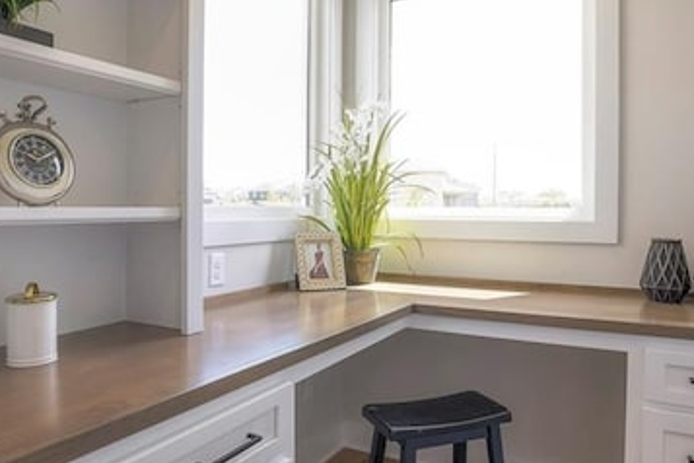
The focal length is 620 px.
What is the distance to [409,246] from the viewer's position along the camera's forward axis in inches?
105

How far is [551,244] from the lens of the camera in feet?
7.74

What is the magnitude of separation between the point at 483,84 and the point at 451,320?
1077 millimetres

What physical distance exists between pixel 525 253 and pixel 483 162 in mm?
419

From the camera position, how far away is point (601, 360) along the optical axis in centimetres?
227

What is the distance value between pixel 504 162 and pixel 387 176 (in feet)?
1.58

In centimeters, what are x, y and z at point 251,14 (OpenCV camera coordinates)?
(-36, -82, 228)

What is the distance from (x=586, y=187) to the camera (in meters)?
2.32

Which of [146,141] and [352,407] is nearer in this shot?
[146,141]

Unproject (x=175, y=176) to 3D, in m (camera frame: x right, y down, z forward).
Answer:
(-0.43, -0.14, 1.56)

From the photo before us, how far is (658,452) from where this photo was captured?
1.69m

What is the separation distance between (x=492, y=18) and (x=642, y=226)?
1.02 metres

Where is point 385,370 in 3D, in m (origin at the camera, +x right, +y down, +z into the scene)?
(0.17, 0.59, 2.68)

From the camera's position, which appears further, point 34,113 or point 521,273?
point 521,273

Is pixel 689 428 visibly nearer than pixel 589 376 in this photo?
Yes

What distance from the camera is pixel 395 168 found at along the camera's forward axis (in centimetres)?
265

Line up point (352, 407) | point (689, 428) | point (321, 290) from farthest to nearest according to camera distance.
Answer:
point (352, 407) → point (321, 290) → point (689, 428)

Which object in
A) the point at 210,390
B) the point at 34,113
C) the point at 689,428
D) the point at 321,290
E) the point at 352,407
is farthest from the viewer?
the point at 352,407

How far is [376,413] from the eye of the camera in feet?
5.86

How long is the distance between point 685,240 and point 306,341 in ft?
4.74

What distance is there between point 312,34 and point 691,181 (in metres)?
1.58

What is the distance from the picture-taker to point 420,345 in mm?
2600

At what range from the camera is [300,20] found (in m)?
2.58
